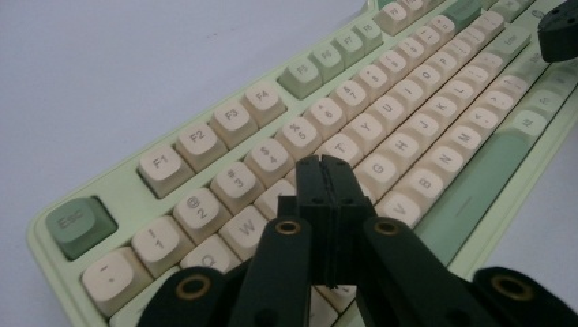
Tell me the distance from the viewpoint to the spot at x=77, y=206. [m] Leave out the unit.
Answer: 0.112
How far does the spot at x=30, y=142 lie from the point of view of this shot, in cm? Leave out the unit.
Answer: 17.5
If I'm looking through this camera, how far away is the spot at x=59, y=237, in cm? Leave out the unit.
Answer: 10.7
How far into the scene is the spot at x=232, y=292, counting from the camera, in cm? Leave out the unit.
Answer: 6.3
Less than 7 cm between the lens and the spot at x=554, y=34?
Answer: Nope.
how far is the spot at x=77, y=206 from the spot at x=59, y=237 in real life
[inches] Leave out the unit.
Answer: 0.5
